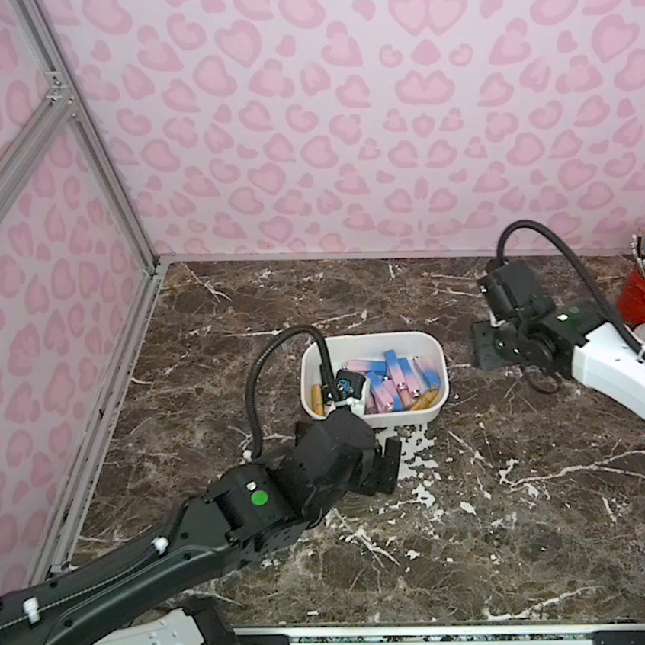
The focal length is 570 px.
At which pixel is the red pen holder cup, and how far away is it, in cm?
(641, 301), 105.5 cm
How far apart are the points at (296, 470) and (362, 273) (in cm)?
68.2
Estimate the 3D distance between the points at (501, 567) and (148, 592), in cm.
53.5
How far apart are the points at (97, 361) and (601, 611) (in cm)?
96.2
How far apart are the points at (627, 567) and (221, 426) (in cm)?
68.0
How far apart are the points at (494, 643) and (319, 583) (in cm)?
25.6
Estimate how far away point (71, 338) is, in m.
1.006
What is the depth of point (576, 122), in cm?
104.1
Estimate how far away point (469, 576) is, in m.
0.827
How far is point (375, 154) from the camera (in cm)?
109.0
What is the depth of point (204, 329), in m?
1.119
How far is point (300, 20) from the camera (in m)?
0.908
